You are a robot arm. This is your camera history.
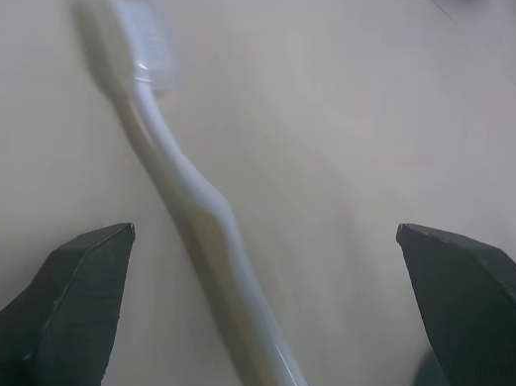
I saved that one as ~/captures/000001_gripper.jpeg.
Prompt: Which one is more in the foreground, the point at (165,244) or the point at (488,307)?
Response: point at (488,307)

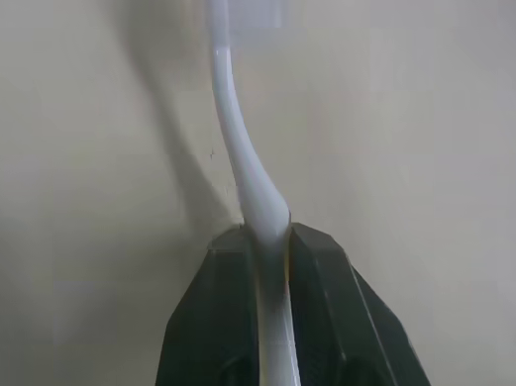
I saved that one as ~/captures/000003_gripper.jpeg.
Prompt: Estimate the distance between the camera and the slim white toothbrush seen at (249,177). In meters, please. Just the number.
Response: 0.098

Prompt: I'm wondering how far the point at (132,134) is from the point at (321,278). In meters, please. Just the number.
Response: 0.068

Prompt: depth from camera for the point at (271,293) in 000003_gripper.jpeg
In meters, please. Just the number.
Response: 0.090

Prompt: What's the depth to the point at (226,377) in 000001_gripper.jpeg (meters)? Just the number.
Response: 0.111

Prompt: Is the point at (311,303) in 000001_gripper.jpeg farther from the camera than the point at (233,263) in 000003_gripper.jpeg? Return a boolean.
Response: True

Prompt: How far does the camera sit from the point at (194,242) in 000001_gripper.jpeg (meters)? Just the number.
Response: 0.119

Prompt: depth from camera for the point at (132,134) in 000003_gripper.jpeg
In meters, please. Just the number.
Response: 0.108

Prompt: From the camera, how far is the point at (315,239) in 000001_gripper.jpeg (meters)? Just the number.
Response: 0.143

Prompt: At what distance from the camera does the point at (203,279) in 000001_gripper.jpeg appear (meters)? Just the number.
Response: 0.117

